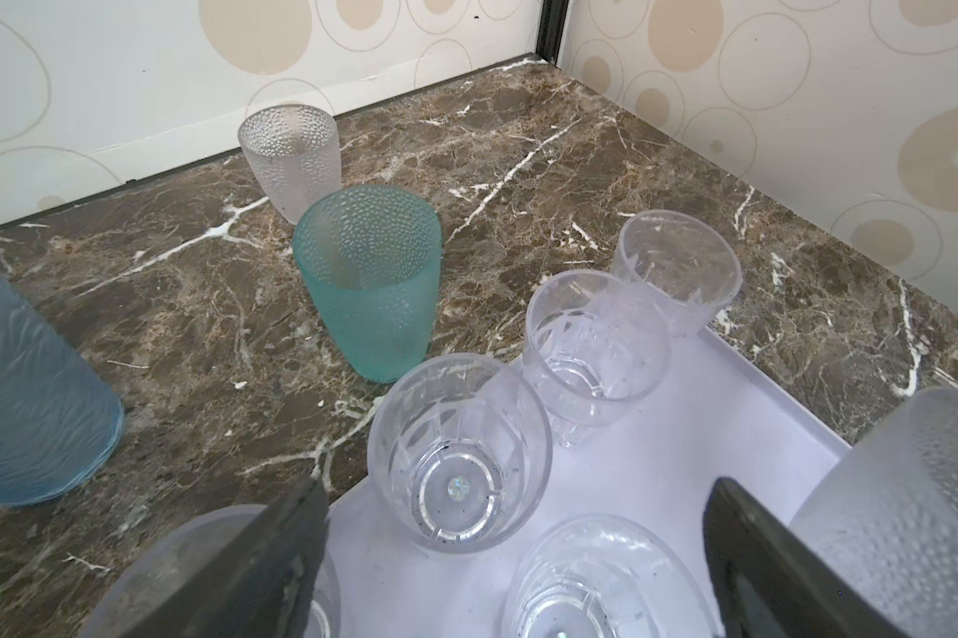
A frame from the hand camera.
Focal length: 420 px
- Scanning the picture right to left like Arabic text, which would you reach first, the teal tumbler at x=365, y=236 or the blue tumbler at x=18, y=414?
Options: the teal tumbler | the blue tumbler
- the teal tumbler
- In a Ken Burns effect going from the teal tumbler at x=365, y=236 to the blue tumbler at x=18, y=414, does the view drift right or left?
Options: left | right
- left
